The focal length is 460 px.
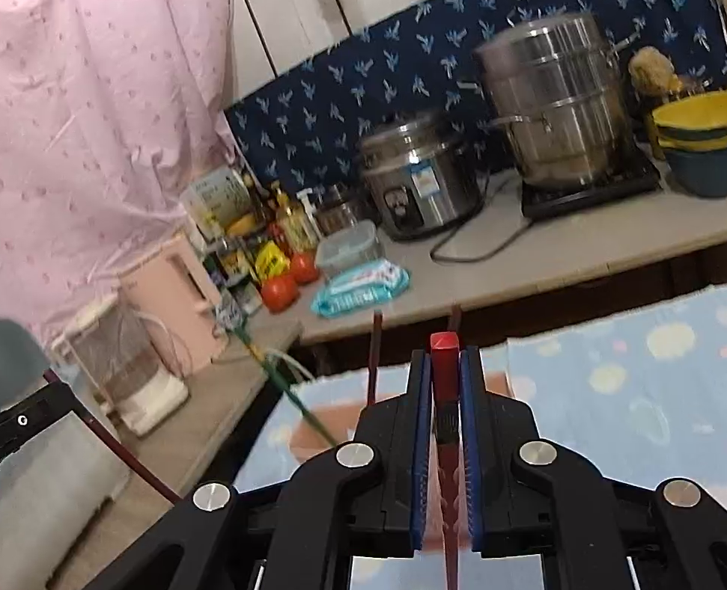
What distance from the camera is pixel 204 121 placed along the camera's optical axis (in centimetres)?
125.9

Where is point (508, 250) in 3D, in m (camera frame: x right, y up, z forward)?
(0.261, 0.079, 0.812)

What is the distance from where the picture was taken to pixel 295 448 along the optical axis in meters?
0.38

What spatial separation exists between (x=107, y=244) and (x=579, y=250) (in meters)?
0.99

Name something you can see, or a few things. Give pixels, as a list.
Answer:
- bright red chopstick (448,526)

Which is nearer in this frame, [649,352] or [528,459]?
[528,459]

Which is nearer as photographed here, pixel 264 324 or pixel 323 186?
pixel 264 324

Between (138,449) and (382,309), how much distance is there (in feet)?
1.67

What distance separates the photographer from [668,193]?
710 millimetres

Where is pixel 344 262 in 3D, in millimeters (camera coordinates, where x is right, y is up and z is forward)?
(-40, 68, 985)

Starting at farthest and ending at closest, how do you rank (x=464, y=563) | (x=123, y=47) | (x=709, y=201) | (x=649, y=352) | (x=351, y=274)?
(x=123, y=47) > (x=351, y=274) > (x=709, y=201) > (x=649, y=352) > (x=464, y=563)

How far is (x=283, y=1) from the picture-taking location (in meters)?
1.22

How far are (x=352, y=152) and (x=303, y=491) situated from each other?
4.350ft

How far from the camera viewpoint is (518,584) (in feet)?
1.03

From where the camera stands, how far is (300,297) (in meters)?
1.06

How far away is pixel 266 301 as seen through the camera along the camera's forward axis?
41.12 inches

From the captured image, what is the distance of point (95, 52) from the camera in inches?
37.82

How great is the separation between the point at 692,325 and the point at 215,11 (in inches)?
57.97
